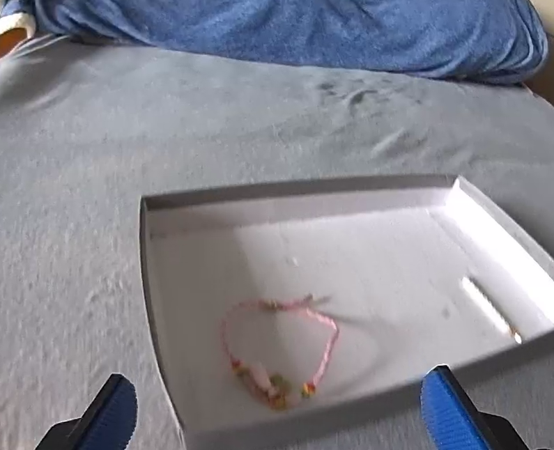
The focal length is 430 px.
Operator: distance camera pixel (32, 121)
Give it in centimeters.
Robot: 47.2
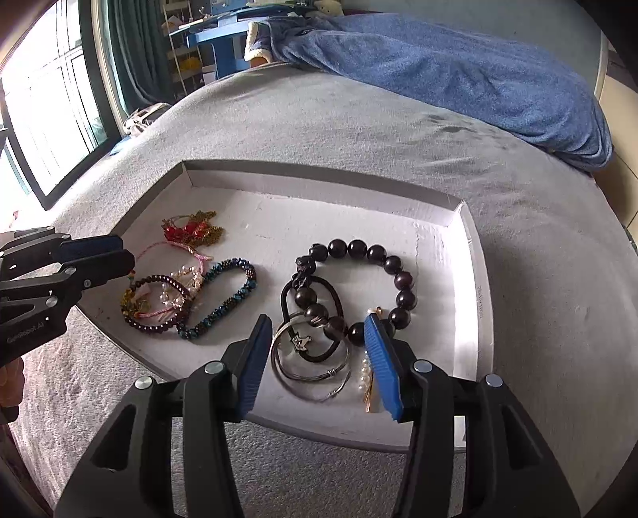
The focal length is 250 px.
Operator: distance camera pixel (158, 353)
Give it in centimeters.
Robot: 13.7
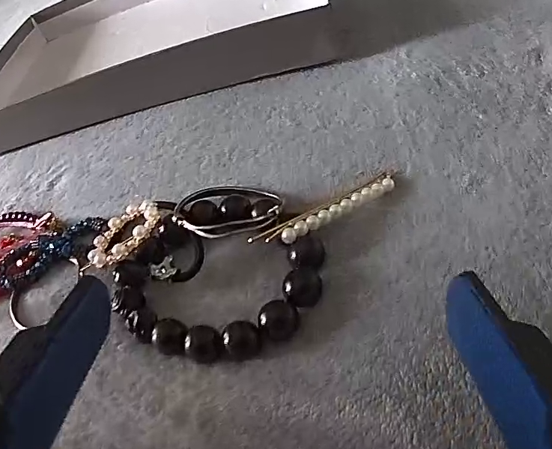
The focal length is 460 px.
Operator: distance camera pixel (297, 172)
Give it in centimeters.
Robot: 21.0
